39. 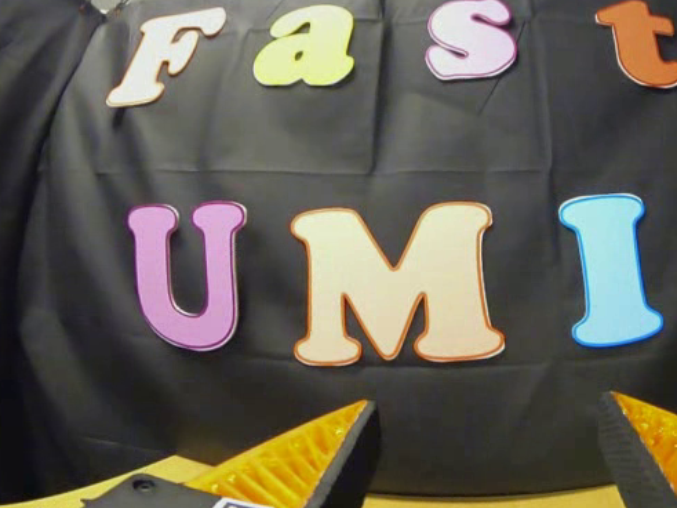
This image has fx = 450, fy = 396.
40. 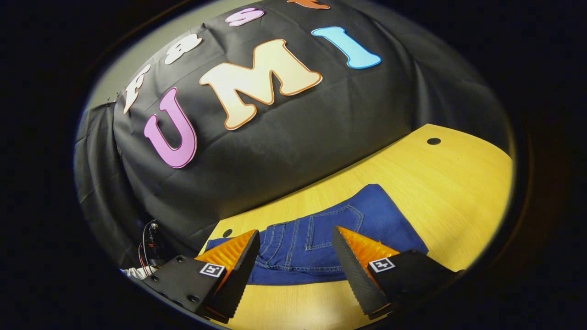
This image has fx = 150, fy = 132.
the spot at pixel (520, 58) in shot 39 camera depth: 71.8 centimeters
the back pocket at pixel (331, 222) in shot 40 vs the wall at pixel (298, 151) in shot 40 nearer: The back pocket
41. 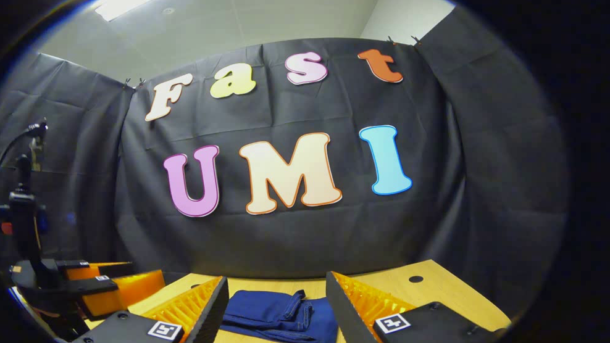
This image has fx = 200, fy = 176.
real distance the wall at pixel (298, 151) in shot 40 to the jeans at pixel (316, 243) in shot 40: 32.9 centimeters
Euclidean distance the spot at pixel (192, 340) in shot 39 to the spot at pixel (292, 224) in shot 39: 31.1 centimeters
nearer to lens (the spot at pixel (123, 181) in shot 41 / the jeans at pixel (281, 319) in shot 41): The jeans at pixel (281, 319) in shot 41
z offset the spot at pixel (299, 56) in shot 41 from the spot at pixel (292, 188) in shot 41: 15.6 centimeters
